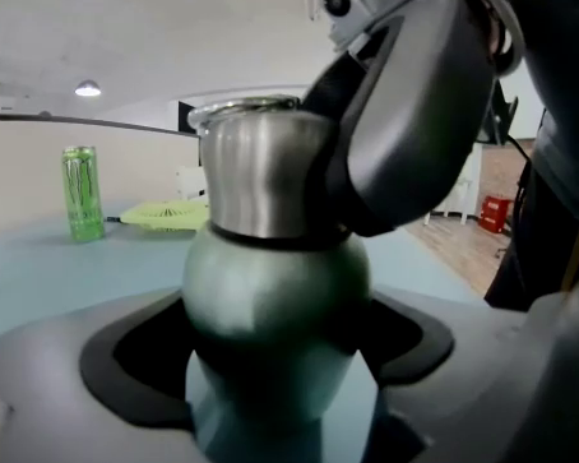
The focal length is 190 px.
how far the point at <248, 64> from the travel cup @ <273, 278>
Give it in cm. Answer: 388.5 cm.
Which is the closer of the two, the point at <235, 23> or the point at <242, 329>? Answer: The point at <242, 329>.
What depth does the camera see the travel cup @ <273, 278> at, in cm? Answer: 6.9 cm.
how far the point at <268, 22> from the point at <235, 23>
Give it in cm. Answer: 61.4 cm.
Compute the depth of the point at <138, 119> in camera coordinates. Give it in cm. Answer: 316.6 cm.
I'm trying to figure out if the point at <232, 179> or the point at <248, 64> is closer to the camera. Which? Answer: The point at <232, 179>.
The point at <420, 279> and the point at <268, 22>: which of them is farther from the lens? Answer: The point at <268, 22>.
